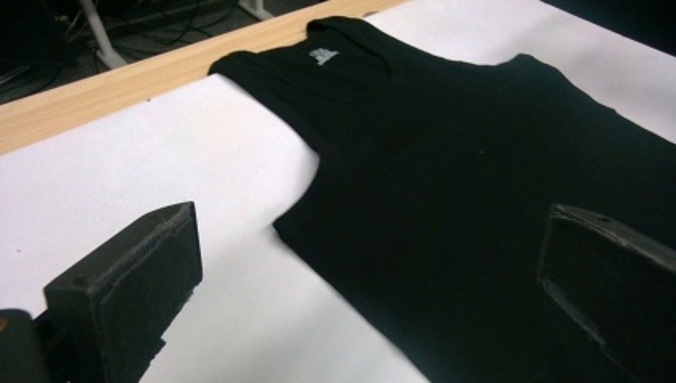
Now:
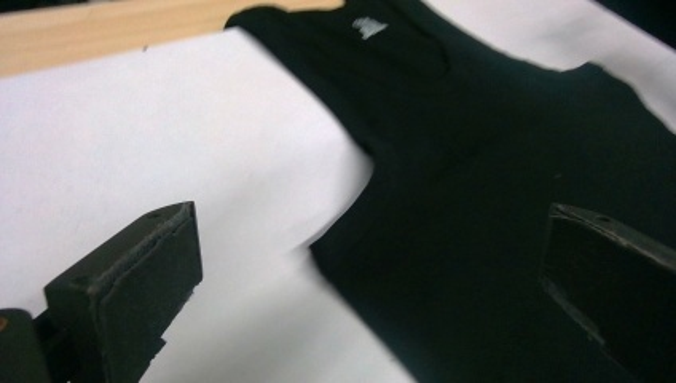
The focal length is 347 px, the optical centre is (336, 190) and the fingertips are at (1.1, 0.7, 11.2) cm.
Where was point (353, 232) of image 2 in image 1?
[306, 211]
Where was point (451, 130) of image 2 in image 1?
[389, 127]
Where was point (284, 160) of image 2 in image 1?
[255, 166]
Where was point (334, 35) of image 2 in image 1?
[293, 66]
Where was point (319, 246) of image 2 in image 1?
[280, 223]
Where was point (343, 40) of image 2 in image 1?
[301, 69]
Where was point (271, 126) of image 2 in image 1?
[244, 144]
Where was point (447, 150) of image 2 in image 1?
[383, 144]
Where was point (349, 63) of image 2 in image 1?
[306, 86]
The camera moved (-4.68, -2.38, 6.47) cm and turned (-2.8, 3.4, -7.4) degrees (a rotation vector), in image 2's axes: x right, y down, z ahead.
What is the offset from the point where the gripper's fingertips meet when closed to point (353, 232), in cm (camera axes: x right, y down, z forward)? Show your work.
Same point in image 1: (306, 211)
Lens distortion: small
Corrected for the turn = (306, 211) rotated by (2.8, -3.4, 7.4) degrees = (284, 189)
Parallax in x = 284 - 353 = -69 px
Pixels from centre = 284 - 336 = -52 px
Depth = (focal length · move right - pixels from centre · move ahead) / parallax = (347 · (-4.68) - (-52) · 6.47) / (-69) = (-1623.96 - (-336.44)) / (-69) = -1287.52 / (-69) = 18.7 cm
Right of the camera = (x - centre x) · depth / focal length = (353 - 336) · 18.7 / 347 = 0.9 cm
Down from the camera = (y - centre y) · depth / focal length = (232 - 190) · 18.7 / 347 = 2.3 cm
From the fingertips = (right, down, depth) - fingertips = (0.9, 2.3, 18.7) - (1.1, 0.7, 11.2) = (-0.2, 1.6, 7.5) cm
Is that point where the fingertips would close? no
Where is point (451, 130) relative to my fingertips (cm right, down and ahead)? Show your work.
Same point in image 1: (389, 127)
Lens distortion: small
Corrected for the turn = (389, 127) rotated by (2.8, -3.4, 7.4) degrees = (377, 116)
Parallax in x = 377 - 451 = -74 px
Pixels from centre = 377 - 336 = 41 px
Depth = (focal length · move right - pixels from centre · move ahead) / parallax = (347 · (-4.68) - 41 · 6.47) / (-74) = (-1623.96 - 265.27) / (-74) = -1889.23 / (-74) = 25.5 cm
Right of the camera = (x - centre x) · depth / focal length = (451 - 336) · 25.5 / 347 = 8.5 cm
Down from the camera = (y - centre y) · depth / focal length = (130 - 190) · 25.5 / 347 = -4.4 cm
From the fingertips = (right, down, depth) - fingertips = (8.5, -4.4, 25.5) - (1.1, 0.7, 11.2) = (7.4, -5.1, 14.3) cm
Is that point where the fingertips would close? no
